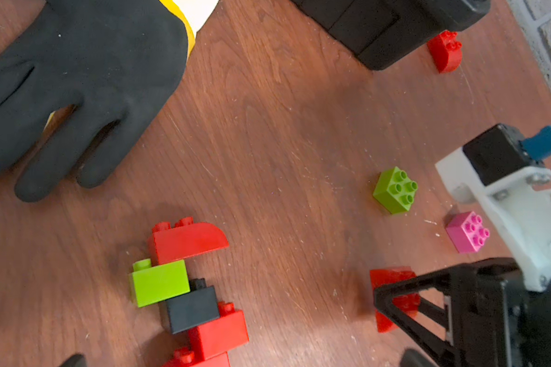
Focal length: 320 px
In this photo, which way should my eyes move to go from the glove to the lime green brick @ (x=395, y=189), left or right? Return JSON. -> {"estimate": "right"}
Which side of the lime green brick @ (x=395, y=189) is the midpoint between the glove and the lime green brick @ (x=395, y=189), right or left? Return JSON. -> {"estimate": "left"}
